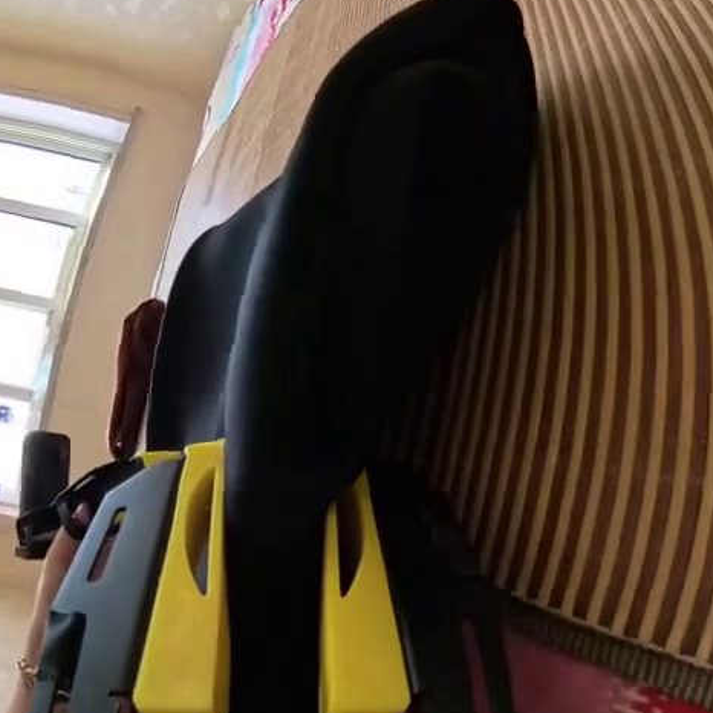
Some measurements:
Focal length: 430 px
Say which is more distant from the camera: the surface at <91, 401> or the surface at <525, 323>.
surface at <91, 401>
Find which of the surface at <525, 436> and the surface at <139, 127> lies farther from the camera.
surface at <139, 127>
Is it the surface at <657, 481> or the surface at <66, 296> that's farther from the camera?
surface at <66, 296>
Calculate the distance from the surface at <91, 401> to the surface at <66, 296>. I need it in metres. Number only.
0.47
Looking at this photo, what's the depth of the surface at <120, 303> (metres)? Number only.
1.62
